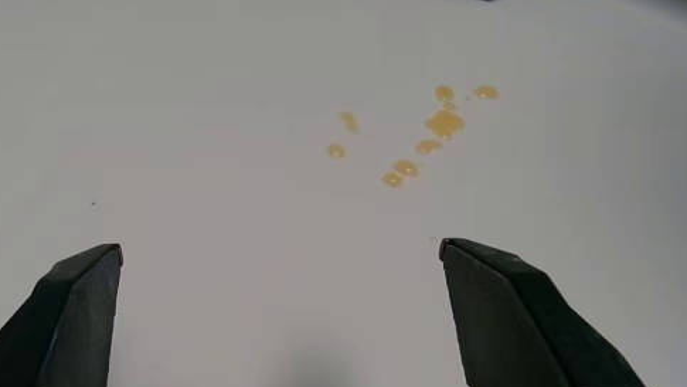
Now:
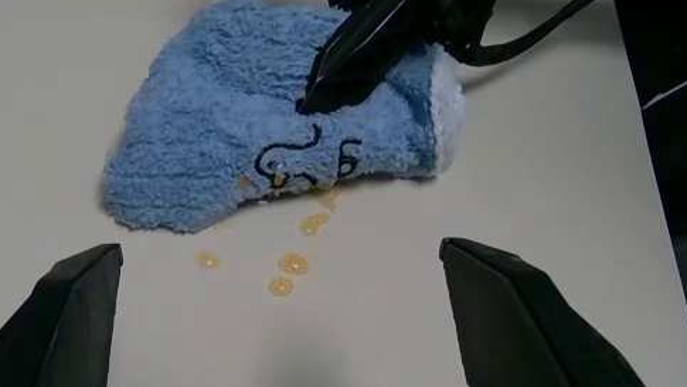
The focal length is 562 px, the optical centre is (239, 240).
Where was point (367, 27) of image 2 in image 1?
moved
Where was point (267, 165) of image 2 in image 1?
moved
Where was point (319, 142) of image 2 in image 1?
moved
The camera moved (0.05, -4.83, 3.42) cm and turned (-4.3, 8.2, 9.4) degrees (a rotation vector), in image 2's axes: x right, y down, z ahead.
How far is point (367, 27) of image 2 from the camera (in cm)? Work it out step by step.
In image 1: it moved, so can't triangulate
Estimated depth: about 24.0 cm
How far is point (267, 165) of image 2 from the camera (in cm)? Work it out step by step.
In image 1: it moved, so can't triangulate
Estimated depth: about 22.9 cm
